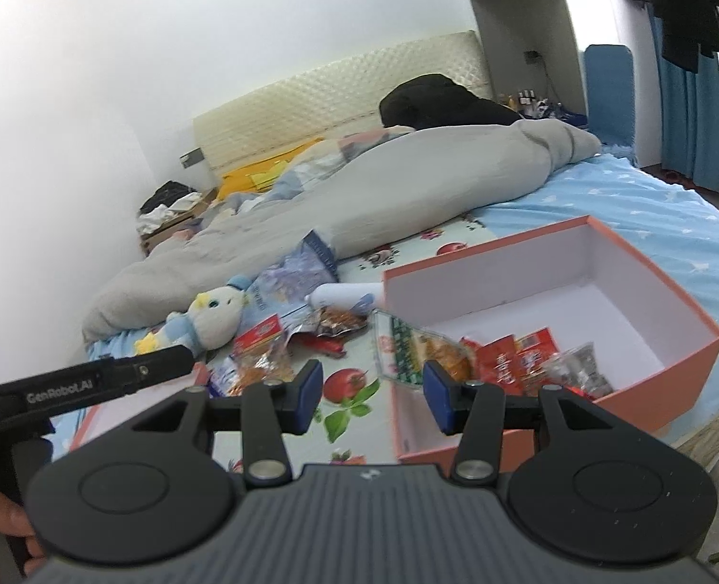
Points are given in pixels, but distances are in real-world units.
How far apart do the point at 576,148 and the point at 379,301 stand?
0.79 metres

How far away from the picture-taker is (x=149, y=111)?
1.83 metres

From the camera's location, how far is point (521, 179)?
791mm

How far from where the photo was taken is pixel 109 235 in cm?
155.3

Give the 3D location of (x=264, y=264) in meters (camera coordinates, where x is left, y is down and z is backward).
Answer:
(0.216, -0.061, -0.781)

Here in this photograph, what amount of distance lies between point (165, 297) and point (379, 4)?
77.58 inches

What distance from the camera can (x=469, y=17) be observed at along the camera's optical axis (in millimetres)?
1600

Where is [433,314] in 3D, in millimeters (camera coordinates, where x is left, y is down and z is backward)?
(-116, 36, -543)

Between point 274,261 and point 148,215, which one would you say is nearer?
point 274,261

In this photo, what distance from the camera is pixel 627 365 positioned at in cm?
34.9

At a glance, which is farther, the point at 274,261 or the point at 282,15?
the point at 282,15

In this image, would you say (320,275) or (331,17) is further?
(331,17)

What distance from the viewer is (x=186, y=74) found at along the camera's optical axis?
5.689 ft

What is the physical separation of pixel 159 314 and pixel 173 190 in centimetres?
155.0

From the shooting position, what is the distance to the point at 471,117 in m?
1.12

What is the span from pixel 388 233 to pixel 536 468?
2.490 feet

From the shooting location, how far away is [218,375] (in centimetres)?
58.4

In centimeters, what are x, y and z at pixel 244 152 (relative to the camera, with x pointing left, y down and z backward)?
(70.1, -83.9, -194.5)

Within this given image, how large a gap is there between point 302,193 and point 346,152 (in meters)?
0.21

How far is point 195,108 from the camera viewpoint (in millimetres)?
1866

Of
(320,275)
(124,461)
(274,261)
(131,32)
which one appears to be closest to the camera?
(124,461)

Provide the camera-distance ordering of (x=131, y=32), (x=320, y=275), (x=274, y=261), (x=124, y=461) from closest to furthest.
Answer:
1. (x=124, y=461)
2. (x=320, y=275)
3. (x=274, y=261)
4. (x=131, y=32)

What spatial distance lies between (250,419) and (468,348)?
0.41 meters
